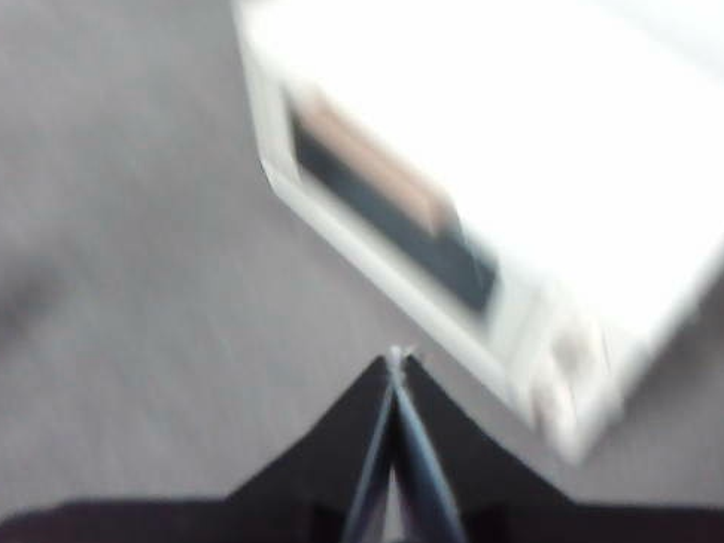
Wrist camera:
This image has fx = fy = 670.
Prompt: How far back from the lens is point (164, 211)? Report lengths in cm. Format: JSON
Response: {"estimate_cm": 66.2}

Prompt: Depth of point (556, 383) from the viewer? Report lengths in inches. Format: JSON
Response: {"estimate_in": 18.7}

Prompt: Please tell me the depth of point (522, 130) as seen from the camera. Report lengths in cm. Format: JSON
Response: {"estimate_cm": 46.1}

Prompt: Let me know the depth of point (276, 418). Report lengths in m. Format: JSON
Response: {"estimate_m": 0.556}

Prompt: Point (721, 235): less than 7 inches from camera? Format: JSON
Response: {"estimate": false}

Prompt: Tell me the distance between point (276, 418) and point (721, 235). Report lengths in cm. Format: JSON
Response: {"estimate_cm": 35.8}

